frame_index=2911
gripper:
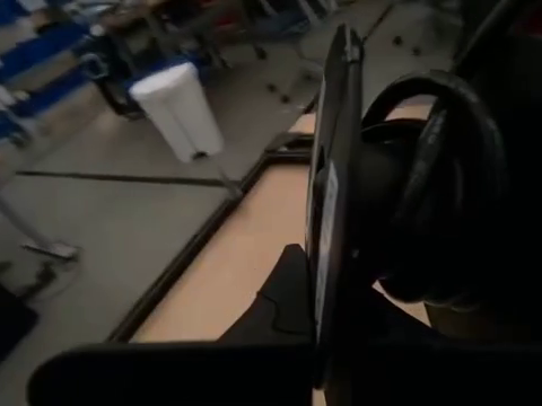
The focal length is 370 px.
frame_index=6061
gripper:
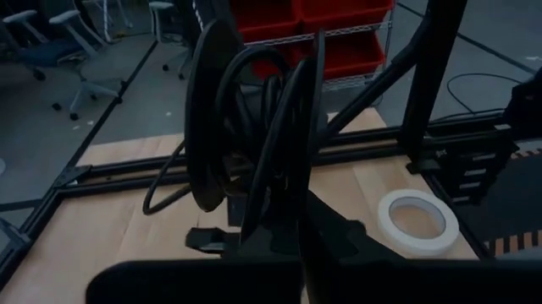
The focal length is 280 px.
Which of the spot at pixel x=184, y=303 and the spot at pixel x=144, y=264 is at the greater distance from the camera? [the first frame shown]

The spot at pixel x=144, y=264.

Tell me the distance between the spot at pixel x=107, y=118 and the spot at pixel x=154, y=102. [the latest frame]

About 1.3 ft.

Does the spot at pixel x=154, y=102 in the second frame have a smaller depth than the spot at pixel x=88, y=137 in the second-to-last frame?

Yes.

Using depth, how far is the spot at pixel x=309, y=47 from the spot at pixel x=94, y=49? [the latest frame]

About 6.0 ft.

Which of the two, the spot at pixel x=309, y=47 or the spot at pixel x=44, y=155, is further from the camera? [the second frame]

The spot at pixel x=44, y=155.

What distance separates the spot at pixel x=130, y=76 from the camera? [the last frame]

About 9.4 ft.

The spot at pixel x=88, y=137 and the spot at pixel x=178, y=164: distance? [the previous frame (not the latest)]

About 6.8 ft.

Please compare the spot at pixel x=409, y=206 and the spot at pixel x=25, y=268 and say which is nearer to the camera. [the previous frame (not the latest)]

The spot at pixel x=409, y=206.

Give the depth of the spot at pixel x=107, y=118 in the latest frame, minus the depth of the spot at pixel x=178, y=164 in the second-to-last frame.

-1.6 ft.

